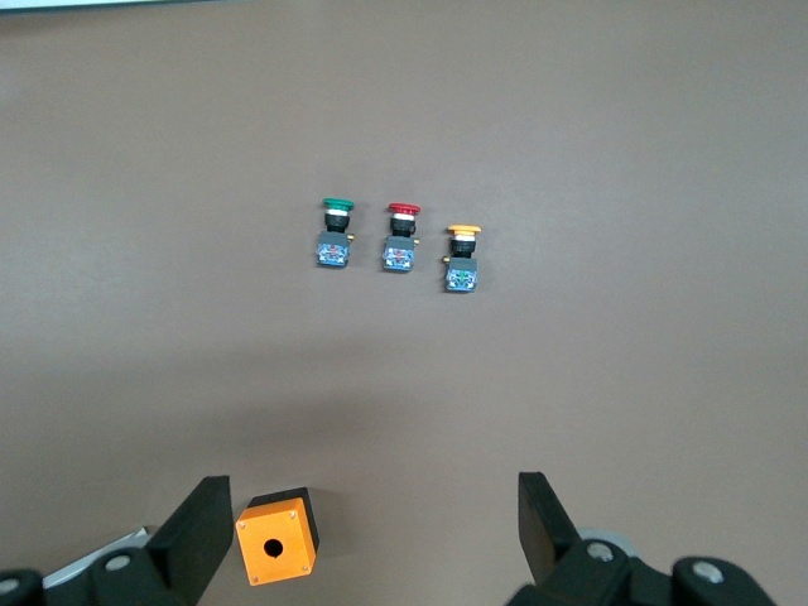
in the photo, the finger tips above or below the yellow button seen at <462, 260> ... below
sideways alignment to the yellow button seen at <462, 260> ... 8 cm to the right
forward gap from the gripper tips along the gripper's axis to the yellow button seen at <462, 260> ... 42 cm
